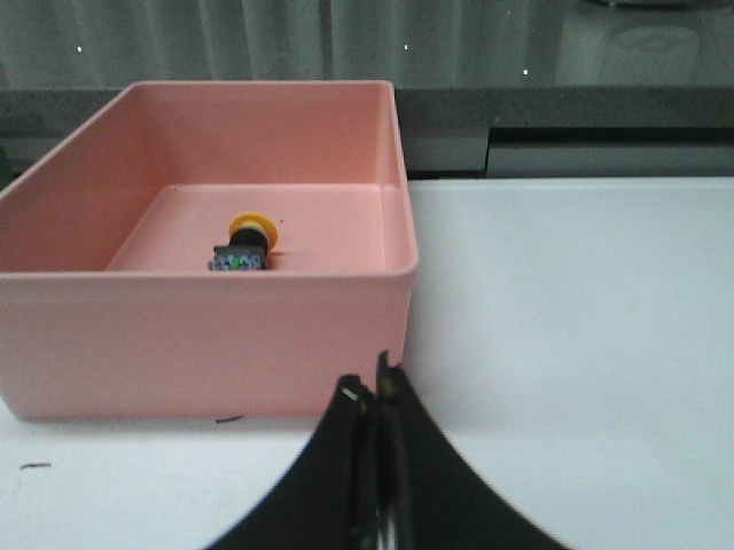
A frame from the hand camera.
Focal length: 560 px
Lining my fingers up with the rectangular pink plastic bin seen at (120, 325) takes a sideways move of 123 millimeters to the left.
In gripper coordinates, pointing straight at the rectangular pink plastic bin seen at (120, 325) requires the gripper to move down.
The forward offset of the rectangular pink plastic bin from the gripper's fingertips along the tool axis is 151 millimeters.
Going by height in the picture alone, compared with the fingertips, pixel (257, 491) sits lower.
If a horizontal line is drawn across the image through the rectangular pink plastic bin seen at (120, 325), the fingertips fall below it.
